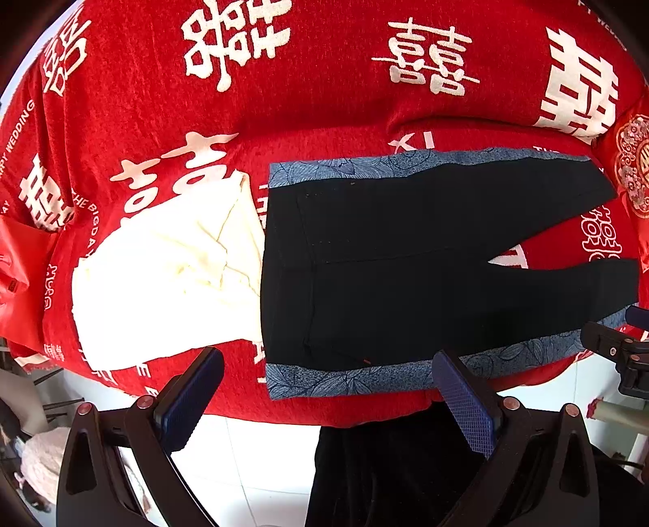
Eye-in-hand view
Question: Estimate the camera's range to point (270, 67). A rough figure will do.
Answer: 29 cm.

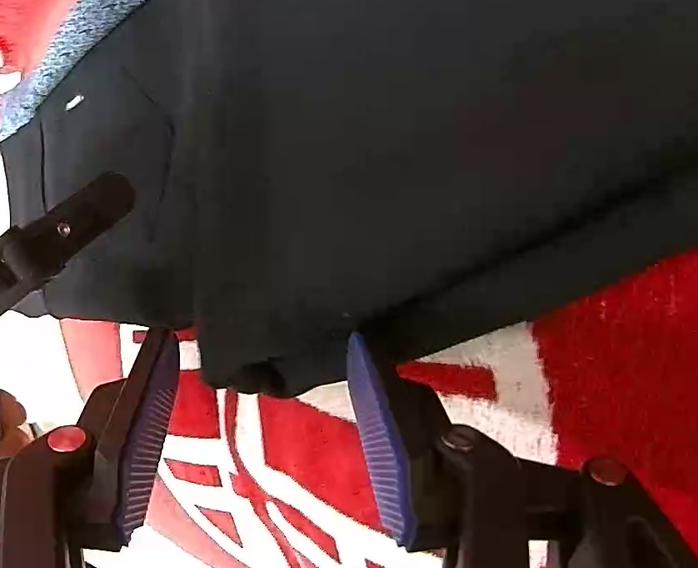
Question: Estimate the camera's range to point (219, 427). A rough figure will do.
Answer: 25 cm.

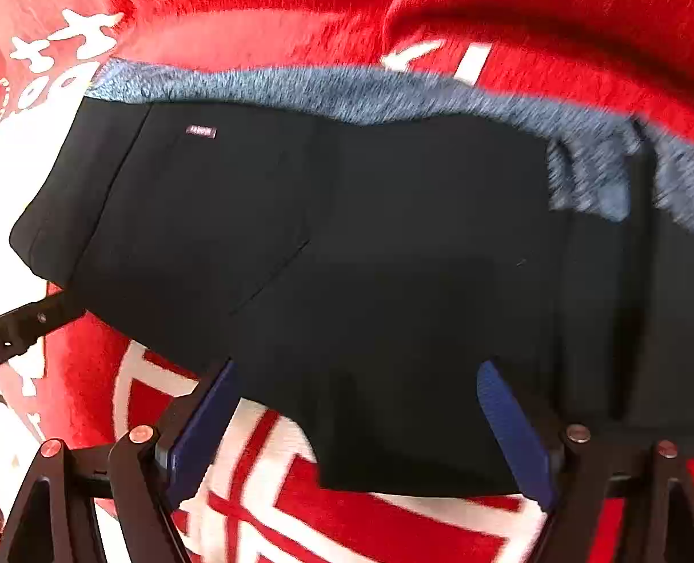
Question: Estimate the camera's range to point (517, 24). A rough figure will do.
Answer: 18 cm.

